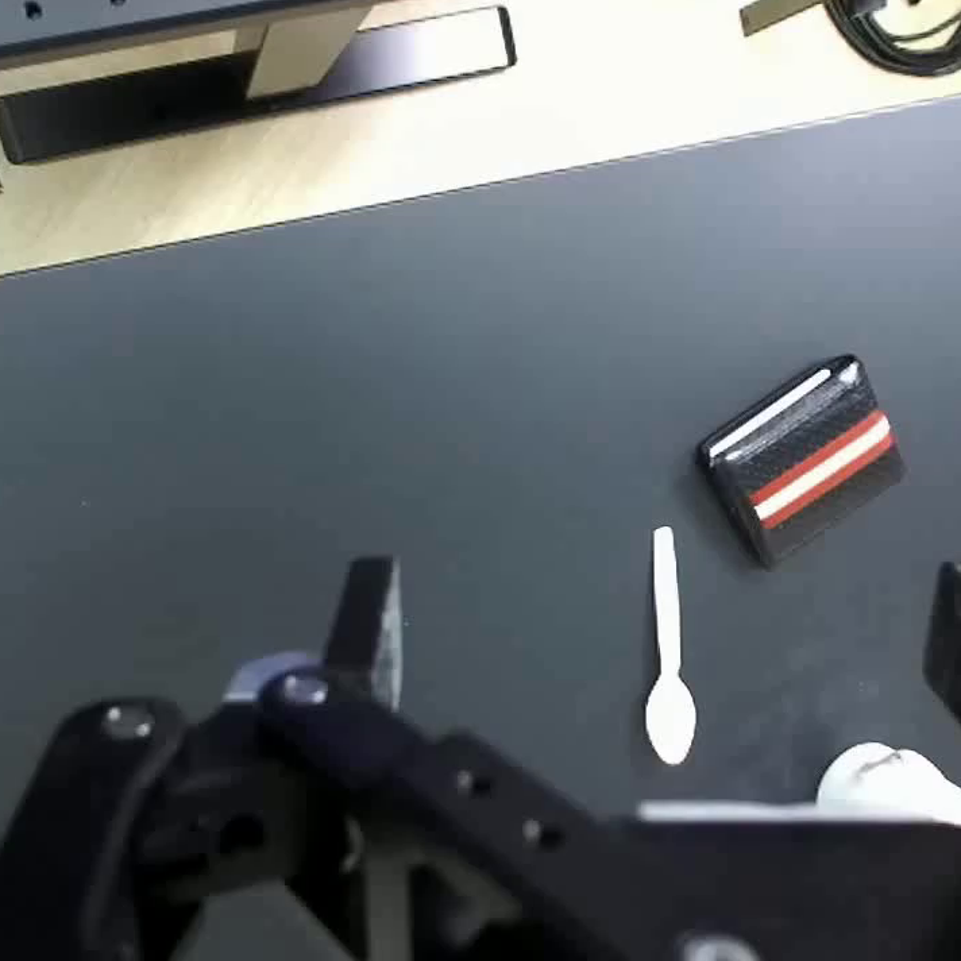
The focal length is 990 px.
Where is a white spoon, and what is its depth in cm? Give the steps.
Location: (668, 699)
Edges: (670, 529), (670, 764)
Span in pixels = 764 - 529 = 235 px
Real span ≈ 15.1 cm
Distance = focal length · real span / span in pixels = 990 · 15.1 / 235 = 63.6 cm
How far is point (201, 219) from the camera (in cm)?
139.4
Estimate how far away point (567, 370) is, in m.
0.555
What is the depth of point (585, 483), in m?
0.571
